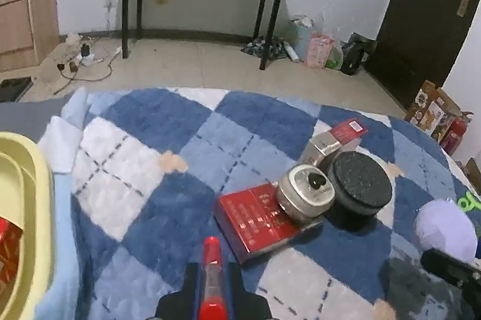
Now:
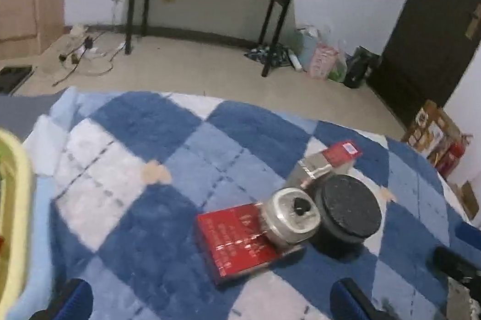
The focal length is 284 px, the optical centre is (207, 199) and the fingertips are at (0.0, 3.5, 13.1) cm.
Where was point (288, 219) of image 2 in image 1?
[305, 193]
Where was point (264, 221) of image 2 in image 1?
[282, 198]
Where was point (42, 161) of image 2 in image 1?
[58, 160]
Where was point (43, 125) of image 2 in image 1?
[56, 125]
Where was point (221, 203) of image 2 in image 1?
[238, 186]
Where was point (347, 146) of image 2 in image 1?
[353, 124]
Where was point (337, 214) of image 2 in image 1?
[351, 187]
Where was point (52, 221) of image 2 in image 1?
[75, 215]
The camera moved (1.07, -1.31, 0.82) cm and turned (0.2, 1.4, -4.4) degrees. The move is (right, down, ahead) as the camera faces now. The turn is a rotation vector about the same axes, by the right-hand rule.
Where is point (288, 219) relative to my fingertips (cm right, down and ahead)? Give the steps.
In image 1: (305, 193)
Lens distortion: small
With the camera's turn undone = (305, 193) rotated by (-0.2, -1.4, 4.4) degrees = (297, 201)
Shift in y = 201 − 219 = -18 px
Pixels from centre = 201 − 199 = 2 px
Depth = (focal length × move down − pixels from centre × move ahead) ÷ shift = (284 × (-1.31) − 2 × 0.82) ÷ (-18) = (-372.04 − 1.64) ÷ (-18) = -373.68 ÷ (-18) = 20.8 cm
Right of the camera ≈ 6.1 cm
Down from the camera ≈ 1.5 cm
From the fingertips = (right, down, depth) − fingertips = (6.1, 1.5, 20.8) − (0.0, 3.5, 13.1) = (6.1, -2.0, 7.7) cm
Would closing now pinch that exact spot? no
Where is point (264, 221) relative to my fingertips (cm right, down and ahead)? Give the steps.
In image 1: (282, 198)
Lens distortion: small
With the camera's turn undone = (282, 198) rotated by (-0.2, -1.4, 4.4) degrees = (274, 204)
Shift in y = 204 − 221 = -17 px
Pixels from centre = 204 − 199 = 5 px
Depth = (focal length × move down − pixels from centre × move ahead) ÷ shift = (284 × (-1.31) − 5 × 0.82) ÷ (-17) = (-372.04 − 4.1) ÷ (-17) = -376.14 ÷ (-17) = 22.1 cm
Right of the camera = (x − centre x) × depth ÷ focal length = (264 − 207) × 22.1 ÷ 284 = 4.4 cm
Down from the camera = (y − centre y) × depth ÷ focal length = (221 − 199) × 22.1 ÷ 284 = 1.7 cm
From the fingertips = (right, down, depth) − fingertips = (4.4, 1.7, 22.1) − (0.0, 3.5, 13.1) = (4.4, -1.8, 9.0) cm
Would closing now pinch that exact spot? no
